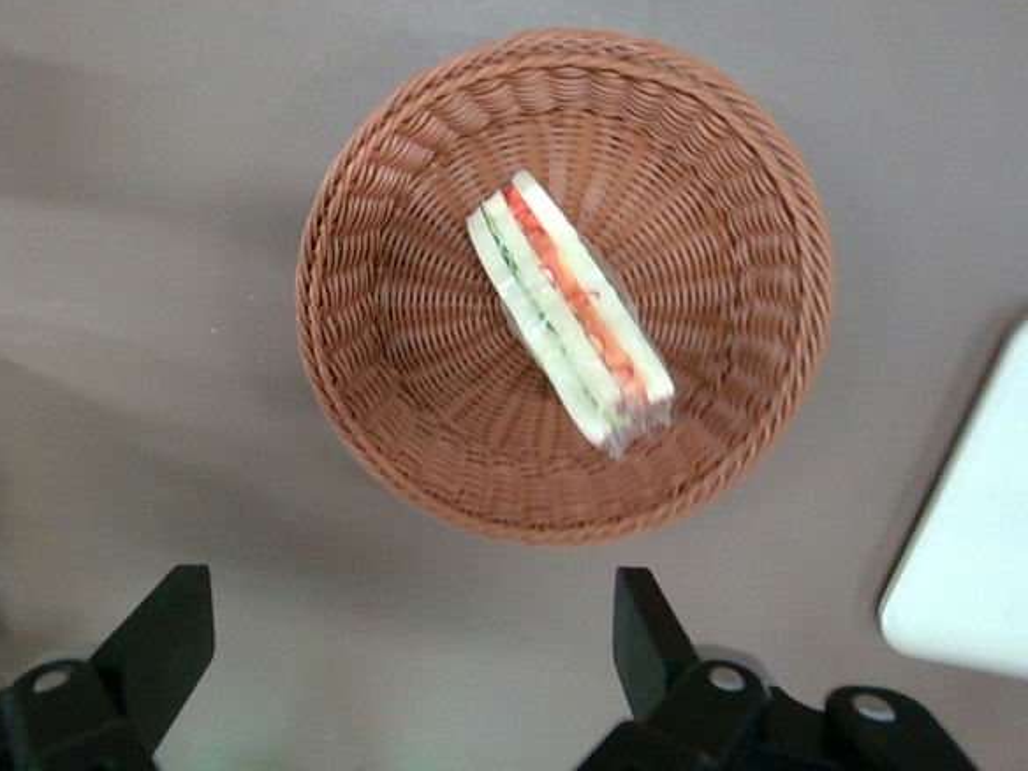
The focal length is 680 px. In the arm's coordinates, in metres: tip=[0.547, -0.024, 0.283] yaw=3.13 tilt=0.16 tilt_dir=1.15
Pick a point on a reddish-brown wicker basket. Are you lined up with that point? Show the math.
Reddish-brown wicker basket: at (673, 173)
Going straight down, the gripper lands at: (474, 309)
Offset right in the picture ≈ 0.114 m
Offset up in the picture ≈ 0.080 m
Picture right, in the arm's axes = (cos(yaw), sin(yaw)) = (cos(3.13), sin(3.13)) = (-1.000, 0.012)
Picture up, in the arm's axes = (-sin(yaw), cos(yaw)) = (-0.012, -1.000)
Move = offset right × picture right + offset up × picture up = 0.114 × (-1.000, 0.012) + 0.080 × (-0.012, -1.000) = (-0.115, -0.079) m
Target = tip + move = (0.547, -0.024) + (-0.115, -0.079) = (0.432, -0.103) m
Length of the move = √((-0.115)² + (-0.079)²) = 0.140 m
Lined up (within 0.02 m)? 0.140 ≥ 0.02, so no
